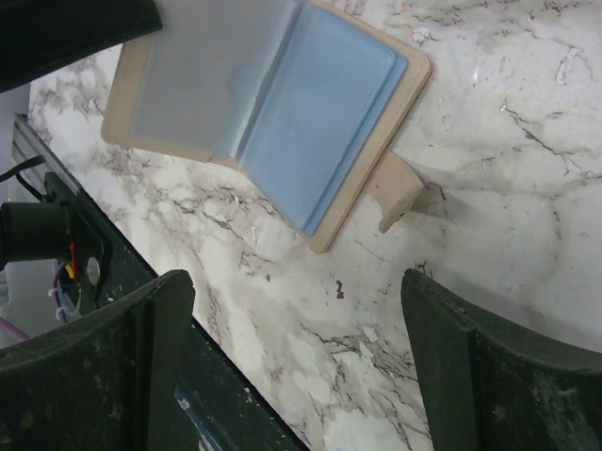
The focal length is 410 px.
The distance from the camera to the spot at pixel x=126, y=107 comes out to 198 mm.
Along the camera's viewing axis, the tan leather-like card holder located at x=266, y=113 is 226 mm out.
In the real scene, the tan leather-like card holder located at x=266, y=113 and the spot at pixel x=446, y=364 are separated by 168 mm, point to point.
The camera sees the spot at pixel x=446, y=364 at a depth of 100 mm.
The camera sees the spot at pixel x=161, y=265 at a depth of 333 mm.
